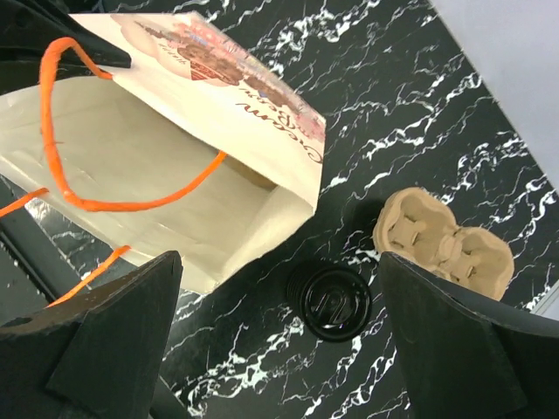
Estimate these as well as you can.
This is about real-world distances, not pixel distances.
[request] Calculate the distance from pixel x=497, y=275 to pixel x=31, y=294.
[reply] 24.6 inches
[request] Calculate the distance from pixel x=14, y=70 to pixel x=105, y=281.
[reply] 13.0 inches
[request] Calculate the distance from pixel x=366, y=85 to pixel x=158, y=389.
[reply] 21.0 inches
